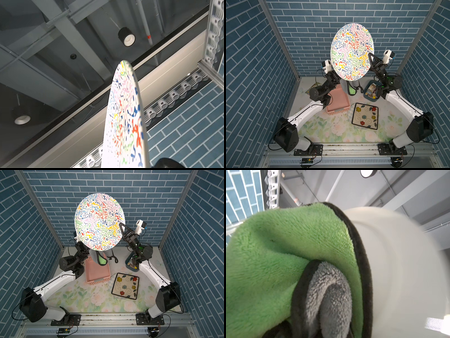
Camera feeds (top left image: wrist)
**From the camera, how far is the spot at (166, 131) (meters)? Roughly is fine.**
0.71

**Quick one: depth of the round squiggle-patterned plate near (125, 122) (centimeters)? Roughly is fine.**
15

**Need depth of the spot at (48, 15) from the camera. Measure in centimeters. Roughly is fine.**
167

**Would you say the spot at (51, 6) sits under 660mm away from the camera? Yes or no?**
No

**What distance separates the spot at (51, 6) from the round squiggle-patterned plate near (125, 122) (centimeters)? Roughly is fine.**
173

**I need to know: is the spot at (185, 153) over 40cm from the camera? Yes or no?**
Yes

